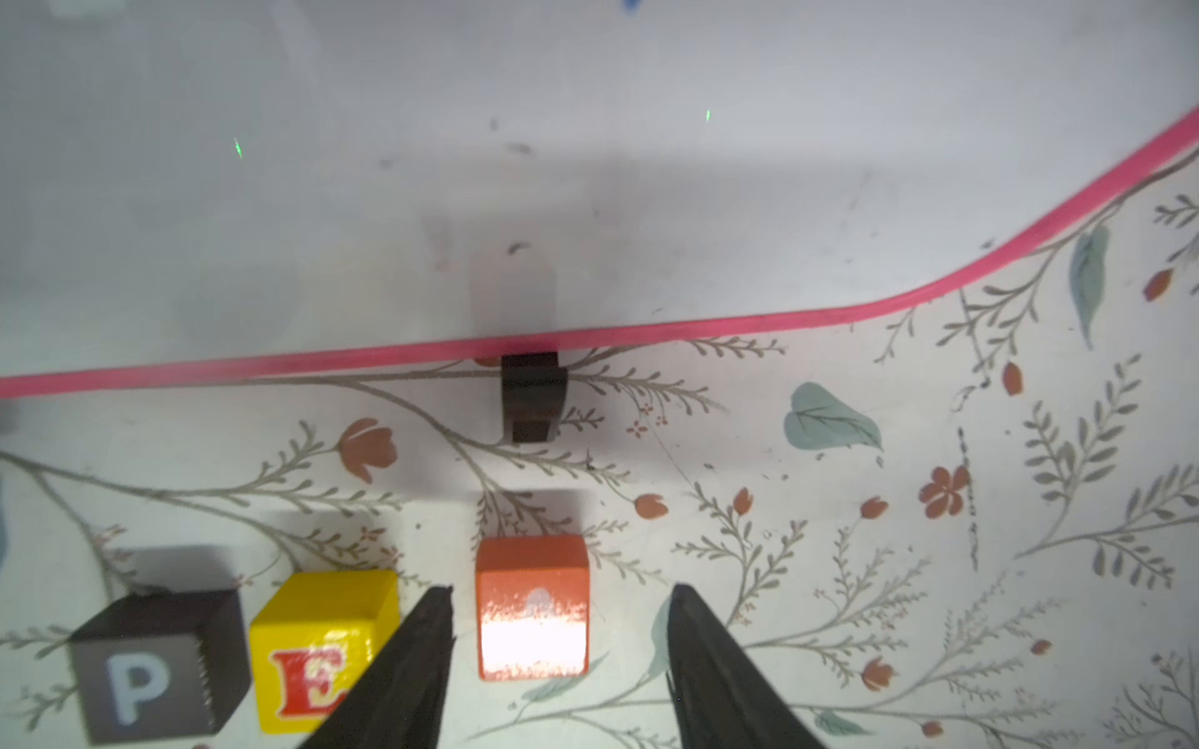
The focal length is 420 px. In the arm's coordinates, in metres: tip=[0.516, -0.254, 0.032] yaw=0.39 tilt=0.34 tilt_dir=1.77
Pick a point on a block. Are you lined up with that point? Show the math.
Block: at (534, 570)
Spot straight below the gripper: (569, 584)
Offset right in the picture ≈ -0.009 m
Offset up in the picture ≈ 0.004 m
Picture right, in the arm's axes = (cos(yaw), sin(yaw)) = (cos(0.39), sin(0.39)) = (0.925, 0.380)
Picture up, in the arm's axes = (-sin(yaw), cos(yaw)) = (-0.380, 0.925)
Move = offset right * picture right + offset up * picture up = -0.009 * (0.925, 0.380) + 0.004 * (-0.380, 0.925) = (-0.010, 0.000) m
New position = tip + move = (0.516, -0.254) + (-0.010, 0.000) = (0.506, -0.254) m
Distance to move = sqrt((-0.010)^2 + 0.000^2) = 0.010 m
Lined up (within 0.02 m)? 0.010 < 0.02, so yes
